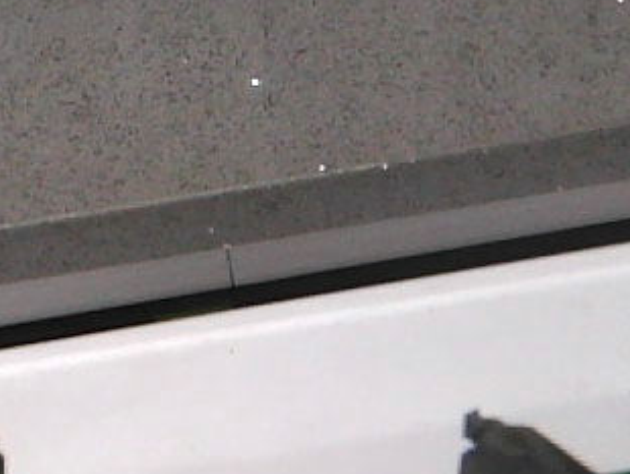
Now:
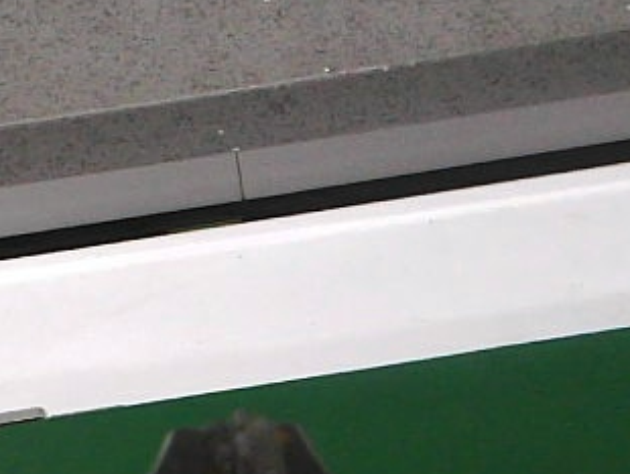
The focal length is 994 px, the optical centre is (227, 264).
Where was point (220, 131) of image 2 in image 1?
[210, 229]
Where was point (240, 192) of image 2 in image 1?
[231, 279]
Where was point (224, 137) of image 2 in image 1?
[214, 235]
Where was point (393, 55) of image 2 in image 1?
[392, 151]
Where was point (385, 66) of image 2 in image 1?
[384, 163]
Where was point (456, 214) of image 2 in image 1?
[457, 304]
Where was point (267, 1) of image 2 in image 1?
[255, 84]
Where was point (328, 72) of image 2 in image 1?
[323, 170]
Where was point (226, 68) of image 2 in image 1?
[216, 164]
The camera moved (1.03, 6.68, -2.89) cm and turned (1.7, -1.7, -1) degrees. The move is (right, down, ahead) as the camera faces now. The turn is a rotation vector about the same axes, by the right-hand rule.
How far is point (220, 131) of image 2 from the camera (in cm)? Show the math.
Match in image 1: (210, 229)
Lens distortion: small
Corrected for the turn = (210, 229) rotated by (-1.7, 1.7, 1) degrees = (240, 258)
Shift in y = 258 - 131 = 127 px
Pixels from centre = 258 - 264 = -6 px
Depth = (focal length · move down - pixels from centre · move ahead) / shift = (994 · 6.68 - (-6) · (-2.89)) / 127 = (6639.92 - 17.34) / 127 = 6622.58 / 127 = 52.1 cm
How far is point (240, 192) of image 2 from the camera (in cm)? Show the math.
Match in image 1: (231, 279)
Lens distortion: small
Corrected for the turn = (231, 279) rotated by (-1.7, 1.7, 1) degrees = (260, 309)
Shift in y = 309 - 192 = 117 px
Pixels from centre = 309 - 264 = 45 px
Depth = (focal length · move down - pixels from centre · move ahead) / shift = (994 · 6.68 - 45 · (-2.89)) / 117 = (6639.92 - (-130.05)) / 117 = 6769.97 / 117 = 57.9 cm
